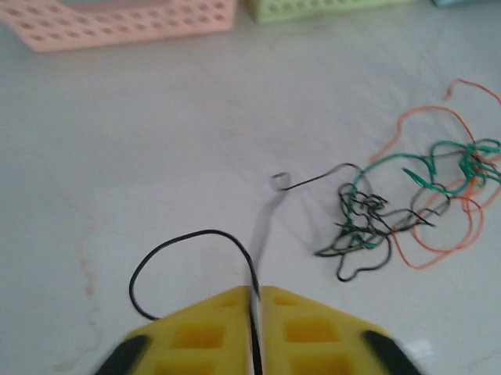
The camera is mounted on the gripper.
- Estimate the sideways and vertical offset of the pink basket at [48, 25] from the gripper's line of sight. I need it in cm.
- left by 17.0 cm, then up by 8.4 cm
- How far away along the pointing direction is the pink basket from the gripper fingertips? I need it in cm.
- approx. 21.2 cm
